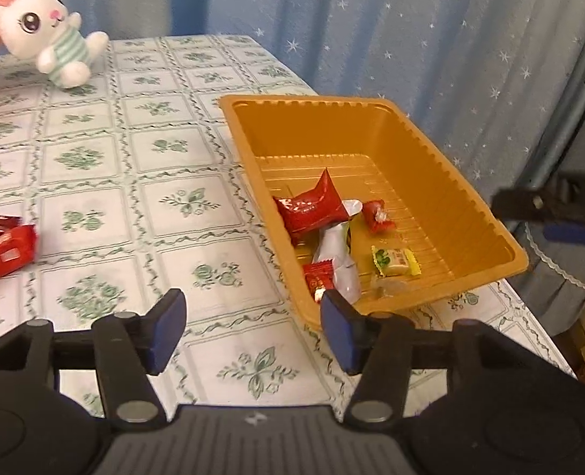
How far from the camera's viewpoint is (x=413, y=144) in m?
0.41

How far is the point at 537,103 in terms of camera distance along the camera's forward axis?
956 millimetres

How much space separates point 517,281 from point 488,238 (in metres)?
1.01

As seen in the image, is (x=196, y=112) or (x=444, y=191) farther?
(x=196, y=112)

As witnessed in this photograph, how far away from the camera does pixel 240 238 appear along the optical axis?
13.56 inches

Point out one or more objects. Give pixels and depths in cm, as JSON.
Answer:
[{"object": "red packets", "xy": [1, 244], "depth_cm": 24.6}]

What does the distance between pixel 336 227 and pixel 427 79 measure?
702mm

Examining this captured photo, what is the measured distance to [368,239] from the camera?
37.8cm

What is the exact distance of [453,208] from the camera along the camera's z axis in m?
0.37

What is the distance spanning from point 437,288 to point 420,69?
28.52 inches

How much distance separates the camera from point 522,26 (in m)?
0.85

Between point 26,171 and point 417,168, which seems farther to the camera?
point 417,168

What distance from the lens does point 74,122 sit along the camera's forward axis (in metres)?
0.41

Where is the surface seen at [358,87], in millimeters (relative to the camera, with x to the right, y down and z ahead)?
(161, -352, 895)

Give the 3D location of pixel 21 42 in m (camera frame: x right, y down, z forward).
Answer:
(-0.331, -0.235, 0.366)

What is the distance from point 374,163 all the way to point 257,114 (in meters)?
0.15

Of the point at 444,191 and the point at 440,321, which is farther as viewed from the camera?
the point at 444,191

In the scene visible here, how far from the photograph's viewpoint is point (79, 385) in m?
0.22
